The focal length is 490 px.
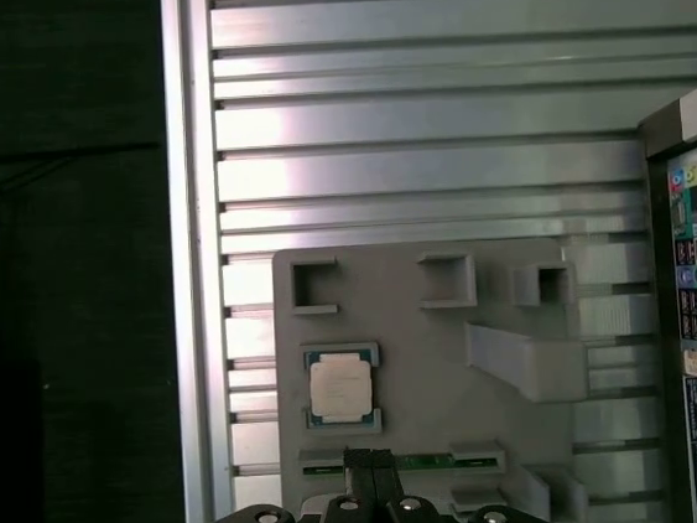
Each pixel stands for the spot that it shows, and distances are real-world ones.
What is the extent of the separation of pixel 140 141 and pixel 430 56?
1.033 metres

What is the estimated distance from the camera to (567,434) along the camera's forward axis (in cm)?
36.5

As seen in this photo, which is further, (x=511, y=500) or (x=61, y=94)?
(x=61, y=94)

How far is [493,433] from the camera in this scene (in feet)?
1.192

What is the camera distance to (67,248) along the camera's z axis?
3.957 feet

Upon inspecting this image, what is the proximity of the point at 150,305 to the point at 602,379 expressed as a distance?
1071 mm

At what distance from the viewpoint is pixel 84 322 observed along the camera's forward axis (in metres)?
1.192

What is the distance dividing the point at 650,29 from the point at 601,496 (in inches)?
14.33

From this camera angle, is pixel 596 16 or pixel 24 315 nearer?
pixel 596 16

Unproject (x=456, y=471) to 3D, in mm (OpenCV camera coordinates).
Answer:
(76, 147, 341)

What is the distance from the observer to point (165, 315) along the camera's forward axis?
1198mm

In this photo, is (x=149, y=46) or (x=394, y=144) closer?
(x=394, y=144)

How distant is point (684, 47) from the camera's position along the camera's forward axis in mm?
390

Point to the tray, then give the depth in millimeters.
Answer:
(442,369), 365 millimeters

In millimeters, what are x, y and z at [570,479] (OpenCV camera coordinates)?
(155, 152, 339)

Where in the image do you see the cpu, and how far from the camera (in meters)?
(343, 386), 0.348 meters

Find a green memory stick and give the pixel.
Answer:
(424, 464)

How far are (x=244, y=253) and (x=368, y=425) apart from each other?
0.157m

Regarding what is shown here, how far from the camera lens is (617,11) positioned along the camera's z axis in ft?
1.281

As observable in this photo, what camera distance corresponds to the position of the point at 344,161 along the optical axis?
380 mm
